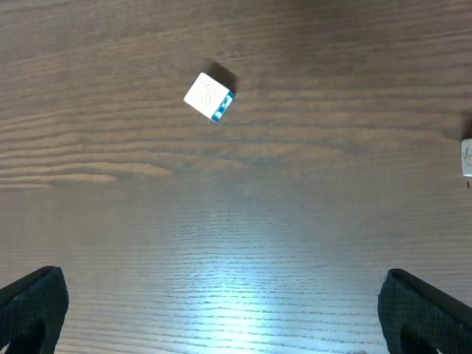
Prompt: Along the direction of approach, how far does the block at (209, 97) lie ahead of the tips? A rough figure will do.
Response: ~221 mm.

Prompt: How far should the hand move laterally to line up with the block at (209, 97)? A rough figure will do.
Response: Left 9 mm.

